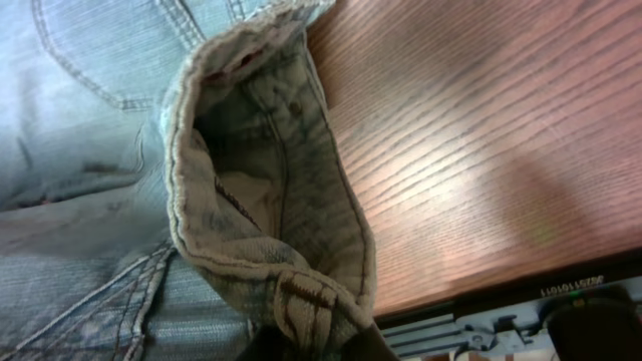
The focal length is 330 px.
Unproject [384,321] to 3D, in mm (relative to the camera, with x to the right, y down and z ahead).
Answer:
(74, 159, 362)

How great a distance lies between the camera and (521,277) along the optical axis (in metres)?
0.272

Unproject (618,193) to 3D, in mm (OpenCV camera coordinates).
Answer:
(219, 10, 235)

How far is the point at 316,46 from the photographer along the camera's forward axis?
0.217m

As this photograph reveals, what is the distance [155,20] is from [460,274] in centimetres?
32.7

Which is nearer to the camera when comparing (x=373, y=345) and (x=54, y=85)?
(x=373, y=345)

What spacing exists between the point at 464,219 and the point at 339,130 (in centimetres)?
13.0

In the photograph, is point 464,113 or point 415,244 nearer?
point 464,113

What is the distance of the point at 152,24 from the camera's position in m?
0.225

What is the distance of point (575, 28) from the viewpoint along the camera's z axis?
185 millimetres

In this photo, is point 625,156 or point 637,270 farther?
point 637,270

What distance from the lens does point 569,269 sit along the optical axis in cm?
26.7

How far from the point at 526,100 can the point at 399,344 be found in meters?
0.283

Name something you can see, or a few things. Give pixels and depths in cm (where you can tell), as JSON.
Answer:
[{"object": "waistband", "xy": [272, 231]}, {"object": "dark rail", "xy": [522, 311], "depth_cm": 25.6}]

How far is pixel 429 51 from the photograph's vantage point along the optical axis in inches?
8.12

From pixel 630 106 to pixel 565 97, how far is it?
0.039 metres

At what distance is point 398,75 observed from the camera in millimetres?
218

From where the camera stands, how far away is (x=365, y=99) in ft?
0.757
